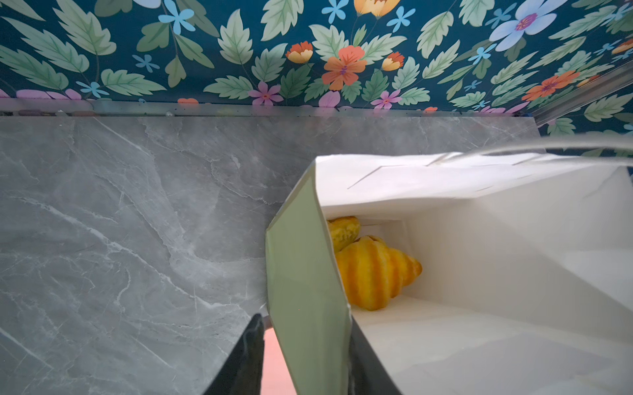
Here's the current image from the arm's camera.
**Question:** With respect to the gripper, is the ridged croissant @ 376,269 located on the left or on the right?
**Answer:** Right.

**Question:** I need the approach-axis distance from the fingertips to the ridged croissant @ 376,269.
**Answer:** 5.1 in.

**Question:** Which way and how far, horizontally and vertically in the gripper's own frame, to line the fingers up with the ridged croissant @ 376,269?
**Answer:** Right: 3.4 in / down: 3.6 in.

